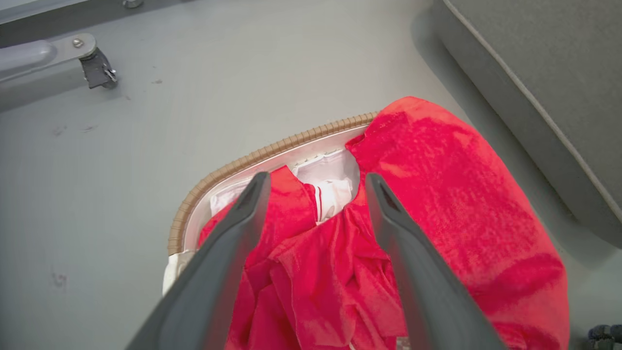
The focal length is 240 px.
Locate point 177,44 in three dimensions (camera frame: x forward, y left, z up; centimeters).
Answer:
(44.0, 25.4, 23.3)

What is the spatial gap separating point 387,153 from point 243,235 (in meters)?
0.21

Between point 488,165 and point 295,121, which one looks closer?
point 488,165

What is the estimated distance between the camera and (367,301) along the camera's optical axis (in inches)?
7.92

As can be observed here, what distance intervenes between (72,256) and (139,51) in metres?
0.36

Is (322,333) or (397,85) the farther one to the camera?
(397,85)

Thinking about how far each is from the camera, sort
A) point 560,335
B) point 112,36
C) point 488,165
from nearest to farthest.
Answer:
point 560,335, point 488,165, point 112,36

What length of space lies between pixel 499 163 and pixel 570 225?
34.1 centimetres

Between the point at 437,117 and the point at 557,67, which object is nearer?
the point at 437,117

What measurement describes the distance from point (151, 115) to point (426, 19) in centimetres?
60.7

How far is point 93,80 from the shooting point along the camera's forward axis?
0.34 m

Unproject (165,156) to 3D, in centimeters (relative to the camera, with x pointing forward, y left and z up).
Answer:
(36.6, 22.7, 1.6)

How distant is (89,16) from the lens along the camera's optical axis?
1.450 feet

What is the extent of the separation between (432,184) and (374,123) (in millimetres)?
86

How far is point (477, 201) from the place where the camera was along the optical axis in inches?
8.63

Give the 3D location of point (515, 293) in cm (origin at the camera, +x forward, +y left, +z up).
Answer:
(18.1, -16.4, -10.2)

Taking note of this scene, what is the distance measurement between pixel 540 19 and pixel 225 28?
1.655ft

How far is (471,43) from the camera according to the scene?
1.258 feet

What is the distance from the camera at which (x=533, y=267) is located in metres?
0.19

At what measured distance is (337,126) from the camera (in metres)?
0.24

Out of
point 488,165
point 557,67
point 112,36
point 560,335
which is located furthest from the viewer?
point 112,36

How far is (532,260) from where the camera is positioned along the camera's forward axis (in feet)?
0.62

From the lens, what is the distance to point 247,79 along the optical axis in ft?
1.40
